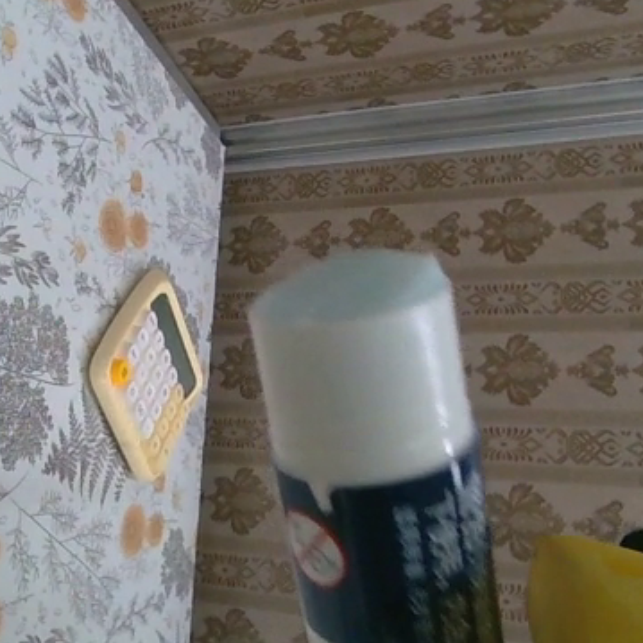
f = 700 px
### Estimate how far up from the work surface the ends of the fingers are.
The drop is 23.0 centimetres.

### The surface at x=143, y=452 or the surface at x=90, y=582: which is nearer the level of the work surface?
The surface at x=90, y=582 is lower.

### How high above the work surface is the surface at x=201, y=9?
Its height is 3.6 centimetres.

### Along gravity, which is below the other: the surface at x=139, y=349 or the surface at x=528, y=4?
The surface at x=139, y=349 is lower.

